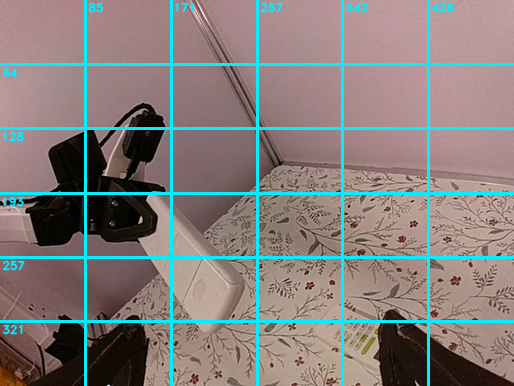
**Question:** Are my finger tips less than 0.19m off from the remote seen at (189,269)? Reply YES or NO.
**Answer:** YES

